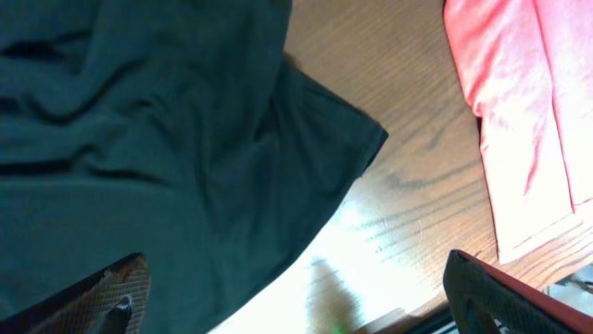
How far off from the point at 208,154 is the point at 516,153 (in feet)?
1.03

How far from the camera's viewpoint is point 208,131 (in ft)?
0.86

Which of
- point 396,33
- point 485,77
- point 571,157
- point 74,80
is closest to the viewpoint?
point 74,80

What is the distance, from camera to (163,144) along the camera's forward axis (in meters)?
0.26

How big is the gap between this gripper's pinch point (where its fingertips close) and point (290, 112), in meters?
0.19

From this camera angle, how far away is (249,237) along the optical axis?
0.989ft

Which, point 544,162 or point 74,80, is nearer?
point 74,80

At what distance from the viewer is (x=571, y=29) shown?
27.4 cm

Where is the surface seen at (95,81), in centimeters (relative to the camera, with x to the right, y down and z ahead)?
(-15.7, -6.7, 23.7)

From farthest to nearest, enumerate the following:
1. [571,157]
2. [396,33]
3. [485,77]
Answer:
1. [571,157]
2. [485,77]
3. [396,33]

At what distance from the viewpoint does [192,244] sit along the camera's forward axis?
294mm

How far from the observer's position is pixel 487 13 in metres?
0.26

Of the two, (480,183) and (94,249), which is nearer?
(94,249)

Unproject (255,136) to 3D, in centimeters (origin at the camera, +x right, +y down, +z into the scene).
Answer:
(-3.4, -2.6, 27.0)

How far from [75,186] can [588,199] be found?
0.54 meters

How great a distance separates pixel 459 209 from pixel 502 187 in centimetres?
5.2

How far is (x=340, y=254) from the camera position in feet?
1.06

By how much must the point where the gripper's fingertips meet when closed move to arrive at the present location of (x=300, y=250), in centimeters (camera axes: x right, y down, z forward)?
(0.7, 5.4, 22.0)

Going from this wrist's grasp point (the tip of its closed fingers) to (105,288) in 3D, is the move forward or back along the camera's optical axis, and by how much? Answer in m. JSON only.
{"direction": "back", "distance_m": 0.018}

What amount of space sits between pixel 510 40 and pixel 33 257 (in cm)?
47.8

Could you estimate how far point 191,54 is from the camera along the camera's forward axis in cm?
24.1

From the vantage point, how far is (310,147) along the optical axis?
0.28 m

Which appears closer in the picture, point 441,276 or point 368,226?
point 368,226

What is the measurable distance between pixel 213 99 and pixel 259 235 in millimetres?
138

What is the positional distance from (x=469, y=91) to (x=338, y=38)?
13.8cm

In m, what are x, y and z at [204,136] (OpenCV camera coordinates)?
(-0.078, -0.025, 0.263)

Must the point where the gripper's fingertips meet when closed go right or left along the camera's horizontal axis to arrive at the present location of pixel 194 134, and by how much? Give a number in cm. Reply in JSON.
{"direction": "left", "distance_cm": 8.6}
